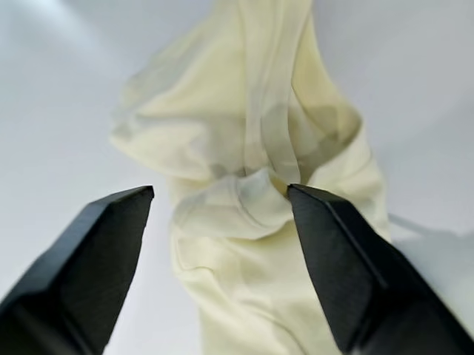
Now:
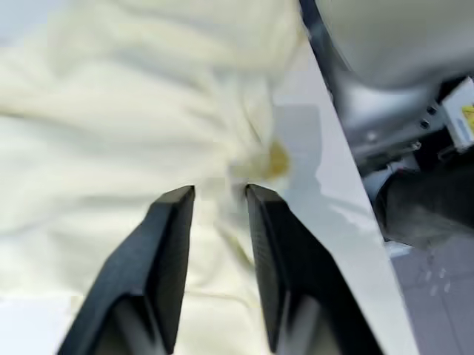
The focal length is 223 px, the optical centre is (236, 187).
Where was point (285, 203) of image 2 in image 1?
on the gripper
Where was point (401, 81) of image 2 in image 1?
out of view
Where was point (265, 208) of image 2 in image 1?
on the gripper
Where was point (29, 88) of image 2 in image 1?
[184, 95]
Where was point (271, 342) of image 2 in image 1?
on the gripper
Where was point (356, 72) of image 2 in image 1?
out of view
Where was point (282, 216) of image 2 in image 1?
on the gripper
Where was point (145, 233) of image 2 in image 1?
on the gripper
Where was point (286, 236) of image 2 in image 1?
on the gripper
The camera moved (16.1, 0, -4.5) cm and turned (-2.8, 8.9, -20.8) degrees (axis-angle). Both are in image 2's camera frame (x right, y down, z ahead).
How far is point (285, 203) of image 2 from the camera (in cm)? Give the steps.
Match in image 1: it moves with the camera, so can't triangulate
Estimated depth ≈ 7.6 cm
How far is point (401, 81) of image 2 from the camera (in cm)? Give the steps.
Match in image 1: out of view, so can't triangulate
Estimated depth ≈ 16.5 cm
